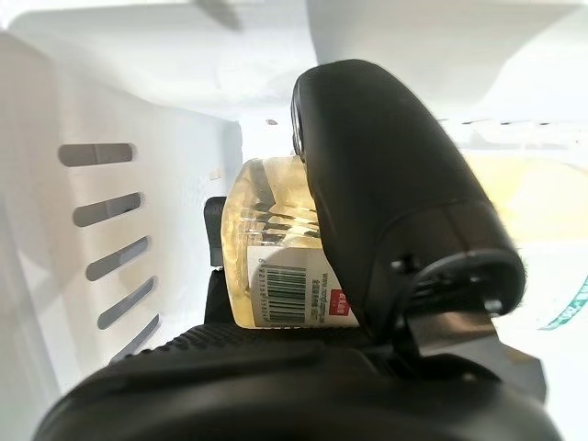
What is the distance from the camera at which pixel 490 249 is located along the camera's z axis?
42 millimetres

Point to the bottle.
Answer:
(277, 277)

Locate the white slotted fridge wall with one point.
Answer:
(111, 239)
